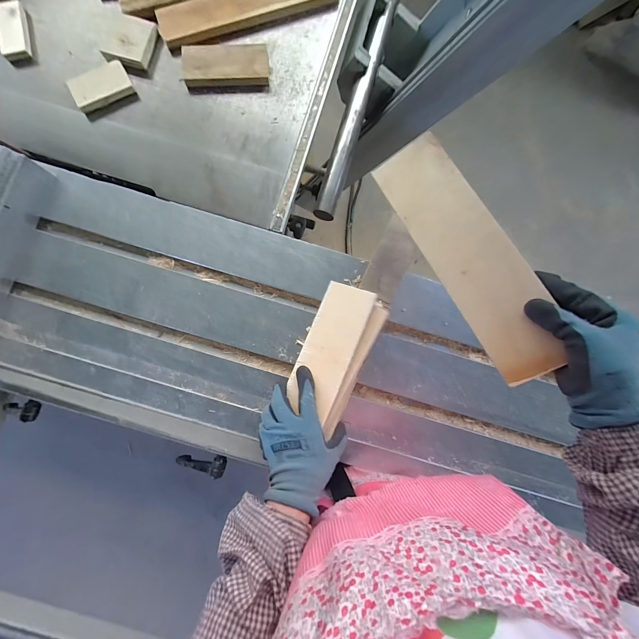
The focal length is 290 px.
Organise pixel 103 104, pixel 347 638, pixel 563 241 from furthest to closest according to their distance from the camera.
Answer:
pixel 563 241, pixel 103 104, pixel 347 638

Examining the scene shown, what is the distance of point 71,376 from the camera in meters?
0.443

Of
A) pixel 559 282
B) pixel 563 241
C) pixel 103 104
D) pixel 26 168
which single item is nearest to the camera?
pixel 559 282

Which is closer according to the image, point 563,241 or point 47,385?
point 47,385

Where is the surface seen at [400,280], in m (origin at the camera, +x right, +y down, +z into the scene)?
(0.130, -0.063, 0.463)

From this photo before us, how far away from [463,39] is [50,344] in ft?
2.476

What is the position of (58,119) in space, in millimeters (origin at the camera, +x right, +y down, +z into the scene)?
(-434, -332, 481)

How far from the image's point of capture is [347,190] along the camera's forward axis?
4.100 feet

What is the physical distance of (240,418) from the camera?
1.465 ft

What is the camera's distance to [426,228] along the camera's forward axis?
348 millimetres

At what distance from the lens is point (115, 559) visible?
45.24 inches

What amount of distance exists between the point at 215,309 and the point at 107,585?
139.7cm

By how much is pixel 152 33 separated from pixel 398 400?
726mm

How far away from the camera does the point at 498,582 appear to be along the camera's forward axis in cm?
18.2

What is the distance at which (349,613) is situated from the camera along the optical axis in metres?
0.178

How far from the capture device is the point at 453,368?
462mm

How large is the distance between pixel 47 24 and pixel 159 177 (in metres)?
0.337

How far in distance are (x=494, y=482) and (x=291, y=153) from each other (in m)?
0.531

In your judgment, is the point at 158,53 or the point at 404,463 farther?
the point at 158,53

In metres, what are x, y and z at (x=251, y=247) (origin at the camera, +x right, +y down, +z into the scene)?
(-0.110, -0.116, 0.467)

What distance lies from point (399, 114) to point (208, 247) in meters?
0.427

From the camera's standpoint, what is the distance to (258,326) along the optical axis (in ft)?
1.503

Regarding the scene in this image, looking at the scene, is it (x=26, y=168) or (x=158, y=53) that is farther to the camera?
(x=158, y=53)
